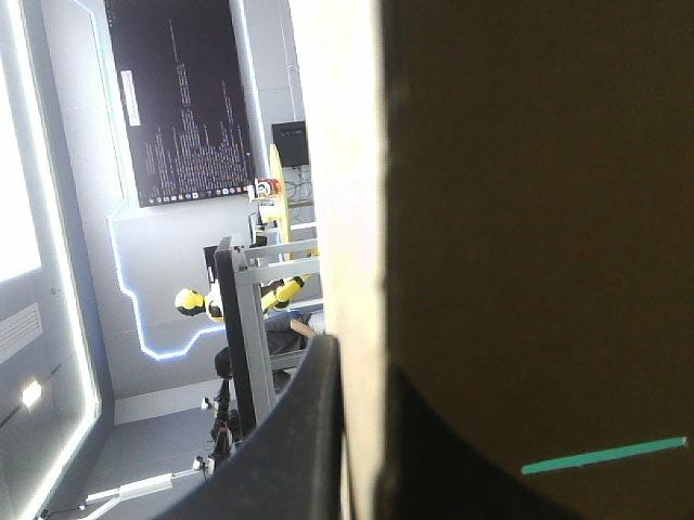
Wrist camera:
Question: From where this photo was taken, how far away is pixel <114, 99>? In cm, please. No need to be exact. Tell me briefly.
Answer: Pixel <114, 99> appears at a camera distance of 476 cm.

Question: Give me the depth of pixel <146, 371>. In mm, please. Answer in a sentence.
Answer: Relative to the camera, pixel <146, 371> sits at a depth of 5175 mm.

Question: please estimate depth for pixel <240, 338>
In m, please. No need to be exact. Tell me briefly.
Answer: The camera is separated from pixel <240, 338> by 1.62 m.

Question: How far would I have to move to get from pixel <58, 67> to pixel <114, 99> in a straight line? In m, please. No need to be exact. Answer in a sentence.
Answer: Pixel <114, 99> lies at a distance from pixel <58, 67> of about 0.52 m.

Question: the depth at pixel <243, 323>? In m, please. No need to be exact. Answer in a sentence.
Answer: In this image, the depth of pixel <243, 323> is roughly 1.62 m.

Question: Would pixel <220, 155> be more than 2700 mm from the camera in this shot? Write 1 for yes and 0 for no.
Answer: 1

